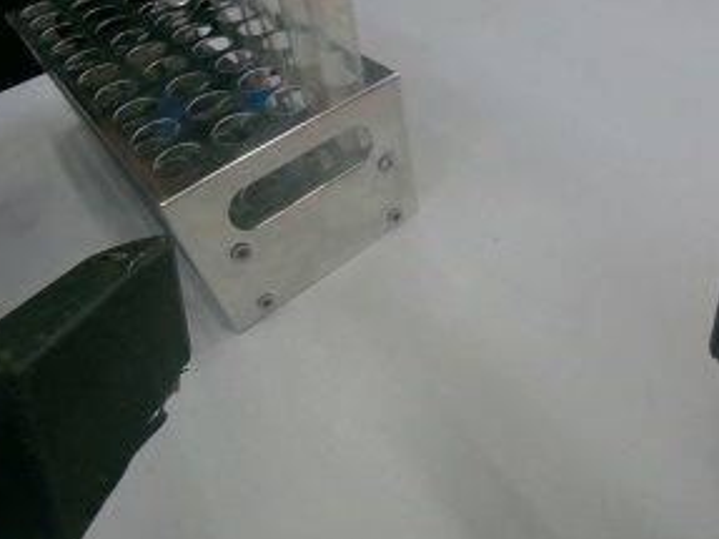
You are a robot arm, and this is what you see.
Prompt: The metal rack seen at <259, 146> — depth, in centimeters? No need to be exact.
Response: 19

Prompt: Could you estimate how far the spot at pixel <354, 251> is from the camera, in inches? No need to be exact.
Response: 10

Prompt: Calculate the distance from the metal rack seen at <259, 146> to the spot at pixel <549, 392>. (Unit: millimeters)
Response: 133

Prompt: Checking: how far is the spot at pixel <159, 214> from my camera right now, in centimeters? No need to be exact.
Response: 20

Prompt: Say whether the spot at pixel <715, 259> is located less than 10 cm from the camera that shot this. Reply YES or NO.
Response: NO

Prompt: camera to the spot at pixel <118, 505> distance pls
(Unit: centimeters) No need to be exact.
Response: 20

